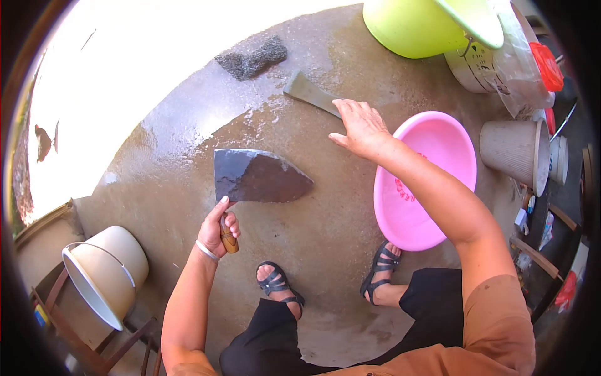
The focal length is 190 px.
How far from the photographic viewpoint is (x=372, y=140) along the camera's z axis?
0.291 m

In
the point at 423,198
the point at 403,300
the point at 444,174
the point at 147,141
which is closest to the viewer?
the point at 444,174

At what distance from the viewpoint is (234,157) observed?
1.295 feet

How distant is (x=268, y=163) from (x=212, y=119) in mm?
201

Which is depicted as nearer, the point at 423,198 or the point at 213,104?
the point at 423,198

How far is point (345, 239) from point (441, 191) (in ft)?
1.215

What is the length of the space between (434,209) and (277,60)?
0.462 m

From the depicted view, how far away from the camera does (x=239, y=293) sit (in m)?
0.593

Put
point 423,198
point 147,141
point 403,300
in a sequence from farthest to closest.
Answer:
point 147,141
point 403,300
point 423,198

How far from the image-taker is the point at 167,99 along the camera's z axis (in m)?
0.396

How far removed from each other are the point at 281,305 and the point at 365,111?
46.3cm

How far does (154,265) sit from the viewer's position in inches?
20.92

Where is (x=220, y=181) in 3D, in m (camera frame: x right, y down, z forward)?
(-0.174, -0.020, 0.380)

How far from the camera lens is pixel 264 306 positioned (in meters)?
0.368

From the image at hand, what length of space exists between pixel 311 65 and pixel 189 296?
57.0cm

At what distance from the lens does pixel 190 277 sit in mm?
281

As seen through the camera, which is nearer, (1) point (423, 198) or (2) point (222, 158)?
(1) point (423, 198)

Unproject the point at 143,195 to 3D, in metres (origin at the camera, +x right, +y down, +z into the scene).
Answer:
(-0.521, 0.012, 0.469)

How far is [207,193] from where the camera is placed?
485 millimetres

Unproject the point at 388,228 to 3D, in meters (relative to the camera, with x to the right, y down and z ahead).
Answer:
(0.206, 0.089, 0.422)

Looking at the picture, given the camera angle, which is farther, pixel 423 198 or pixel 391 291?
pixel 391 291

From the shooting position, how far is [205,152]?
17.92 inches

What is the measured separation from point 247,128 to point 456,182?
45.4 centimetres
